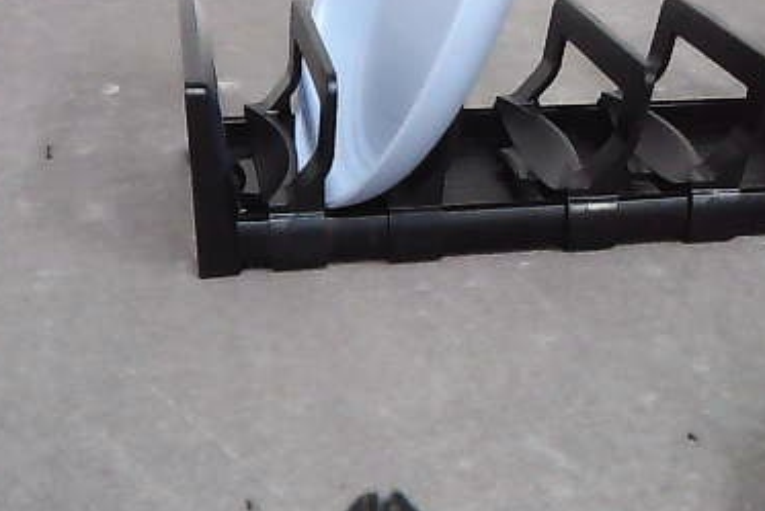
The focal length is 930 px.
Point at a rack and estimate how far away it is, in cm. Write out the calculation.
Position in the image: (690, 159)
Edge pixels: (595, 18), (610, 247)
Apparent size = √((610 − 595)² + (247 − 18)²) = 229 px
True size ≈ 10.4 cm
Distance = focal length × true size ÷ apparent size = 930 × 10.4 ÷ 229 = 42.2 cm
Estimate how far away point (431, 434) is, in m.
0.305
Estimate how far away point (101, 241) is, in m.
0.390
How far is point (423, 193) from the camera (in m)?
0.384
